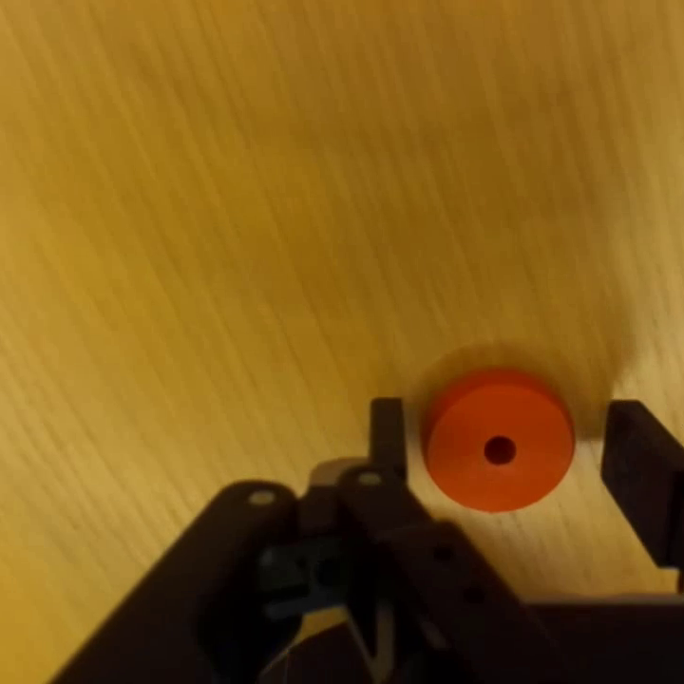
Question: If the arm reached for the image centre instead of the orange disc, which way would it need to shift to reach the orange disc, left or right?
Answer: right

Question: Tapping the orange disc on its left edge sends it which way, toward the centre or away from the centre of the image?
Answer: away from the centre

